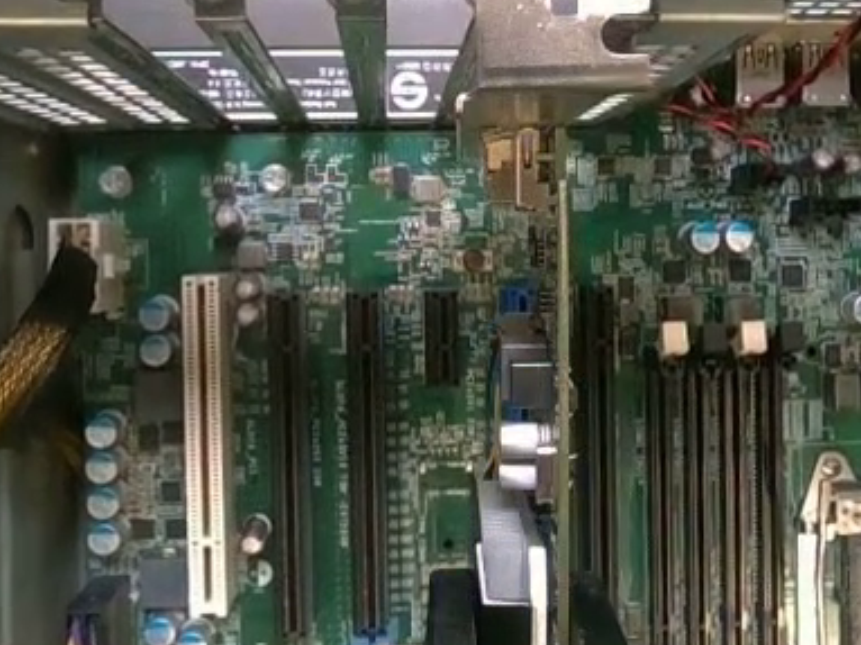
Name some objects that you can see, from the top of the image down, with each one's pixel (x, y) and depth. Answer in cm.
1. black memory slot: [594, 309], 23.7 cm
2. blue cylindrical capacitor: [156, 313], 23.0 cm
3. black memory slot: [284, 315], 23.1 cm
4. black memory slot: [441, 315], 23.6 cm
5. white PCI slot: [207, 331], 22.3 cm
6. black memory slot: [365, 344], 23.6 cm
7. blue cylindrical capacitor: [106, 428], 22.6 cm

